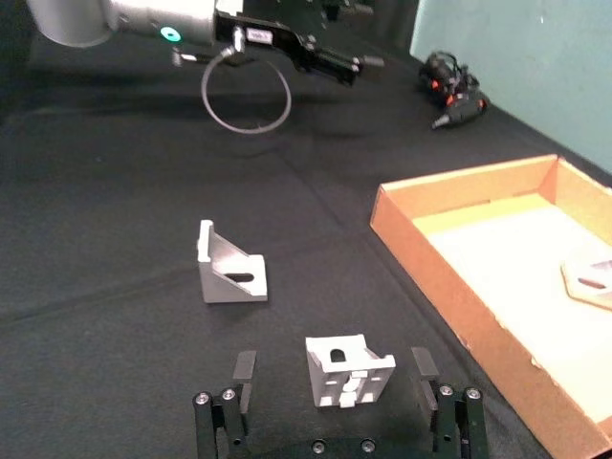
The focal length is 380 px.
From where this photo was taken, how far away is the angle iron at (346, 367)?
17.0 cm.
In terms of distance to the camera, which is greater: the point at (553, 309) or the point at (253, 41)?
The point at (253, 41).
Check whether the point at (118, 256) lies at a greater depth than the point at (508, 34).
No.
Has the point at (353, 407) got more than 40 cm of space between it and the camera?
No.
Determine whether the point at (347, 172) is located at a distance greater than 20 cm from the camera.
Yes.
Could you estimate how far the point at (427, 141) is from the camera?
43.8 cm.
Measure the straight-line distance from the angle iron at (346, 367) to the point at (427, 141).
34.0 cm.
